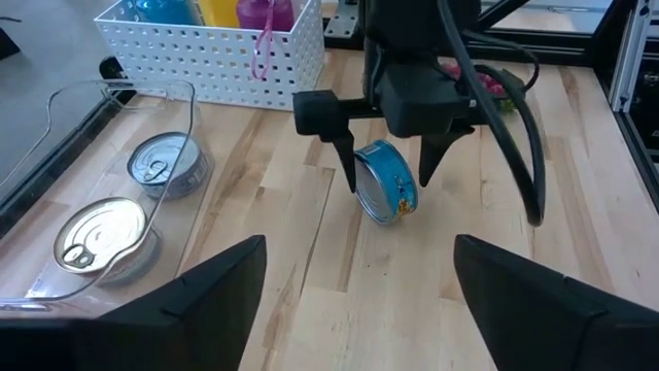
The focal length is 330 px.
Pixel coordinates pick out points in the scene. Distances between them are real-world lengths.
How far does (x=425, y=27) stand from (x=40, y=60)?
120.10 inches

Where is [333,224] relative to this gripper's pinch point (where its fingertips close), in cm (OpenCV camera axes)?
(-0.9, 2.1, 26.5)

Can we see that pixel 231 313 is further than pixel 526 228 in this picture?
No

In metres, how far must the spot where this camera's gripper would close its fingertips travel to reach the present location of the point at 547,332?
0.055

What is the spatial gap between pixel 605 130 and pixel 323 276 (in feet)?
1.400

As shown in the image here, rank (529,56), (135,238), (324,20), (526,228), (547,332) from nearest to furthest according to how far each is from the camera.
(547,332), (135,238), (526,228), (529,56), (324,20)

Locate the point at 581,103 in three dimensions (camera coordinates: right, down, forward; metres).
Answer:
(0.361, -0.123, 0.479)

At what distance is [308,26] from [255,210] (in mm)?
263

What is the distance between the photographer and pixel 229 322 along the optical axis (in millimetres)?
77

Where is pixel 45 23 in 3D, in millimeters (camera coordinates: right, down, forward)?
(-2290, -1320, 2639)

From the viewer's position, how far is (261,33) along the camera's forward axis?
0.404 m

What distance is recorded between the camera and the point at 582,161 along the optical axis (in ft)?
1.353

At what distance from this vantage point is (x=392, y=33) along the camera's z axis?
0.798 feet

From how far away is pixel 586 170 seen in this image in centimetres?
40.4

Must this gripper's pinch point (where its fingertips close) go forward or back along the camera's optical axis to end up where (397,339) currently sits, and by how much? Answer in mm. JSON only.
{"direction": "forward", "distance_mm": 188}

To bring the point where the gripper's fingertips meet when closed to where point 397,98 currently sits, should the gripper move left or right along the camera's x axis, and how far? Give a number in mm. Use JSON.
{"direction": "right", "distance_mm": 36}

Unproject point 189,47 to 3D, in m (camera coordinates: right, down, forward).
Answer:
(-0.191, -0.188, 0.444)

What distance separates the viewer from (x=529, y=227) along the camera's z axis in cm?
36.0

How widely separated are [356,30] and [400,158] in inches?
14.37

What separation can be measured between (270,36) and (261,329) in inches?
12.96

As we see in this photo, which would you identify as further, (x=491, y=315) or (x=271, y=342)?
(x=271, y=342)

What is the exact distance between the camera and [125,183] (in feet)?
1.391

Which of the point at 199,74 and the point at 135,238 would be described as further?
the point at 199,74

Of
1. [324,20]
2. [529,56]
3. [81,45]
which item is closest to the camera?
[529,56]

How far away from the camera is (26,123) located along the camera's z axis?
189.2 centimetres

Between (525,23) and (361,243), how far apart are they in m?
0.538

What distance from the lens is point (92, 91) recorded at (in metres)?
0.527
